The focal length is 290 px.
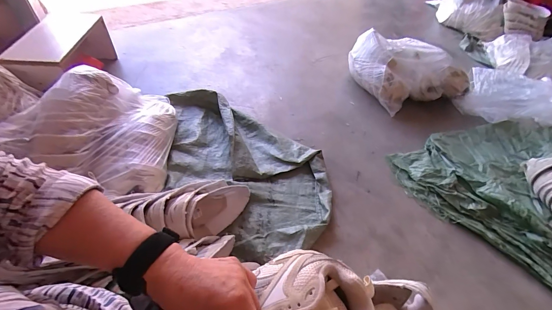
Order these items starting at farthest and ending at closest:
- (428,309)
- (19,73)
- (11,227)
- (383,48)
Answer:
(383,48), (19,73), (428,309), (11,227)

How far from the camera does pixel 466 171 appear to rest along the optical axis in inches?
40.09

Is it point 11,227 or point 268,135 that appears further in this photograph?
point 268,135

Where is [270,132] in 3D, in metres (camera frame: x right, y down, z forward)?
(-0.023, -0.089, 1.115)

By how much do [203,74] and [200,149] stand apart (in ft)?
1.714

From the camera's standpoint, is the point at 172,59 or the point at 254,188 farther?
the point at 172,59

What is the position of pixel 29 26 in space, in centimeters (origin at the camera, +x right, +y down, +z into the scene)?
(-116.9, -61.2, 135.0)

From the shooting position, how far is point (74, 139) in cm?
85.5

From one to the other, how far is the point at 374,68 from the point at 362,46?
0.466ft

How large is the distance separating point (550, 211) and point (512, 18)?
4.812ft

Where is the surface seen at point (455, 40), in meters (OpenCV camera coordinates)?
(1.268, -0.814, 1.987)

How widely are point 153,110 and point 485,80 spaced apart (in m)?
1.481

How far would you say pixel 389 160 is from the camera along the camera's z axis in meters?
1.089

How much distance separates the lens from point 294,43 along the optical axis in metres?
1.598

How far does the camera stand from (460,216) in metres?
0.926

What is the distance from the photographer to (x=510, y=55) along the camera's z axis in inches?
61.59

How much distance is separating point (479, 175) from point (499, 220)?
0.166m

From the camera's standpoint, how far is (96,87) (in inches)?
36.32

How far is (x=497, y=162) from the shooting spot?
1121 mm

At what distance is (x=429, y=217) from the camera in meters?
0.939

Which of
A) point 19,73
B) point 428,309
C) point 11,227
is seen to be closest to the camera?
point 11,227

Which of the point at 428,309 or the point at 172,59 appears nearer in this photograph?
the point at 428,309

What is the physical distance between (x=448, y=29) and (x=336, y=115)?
1.543 metres
